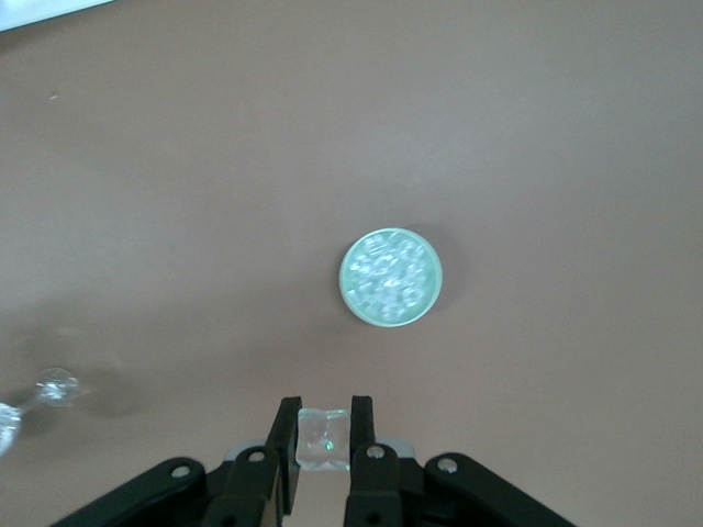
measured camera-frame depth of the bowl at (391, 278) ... 0.59 m.
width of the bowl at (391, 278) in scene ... 0.14 m.
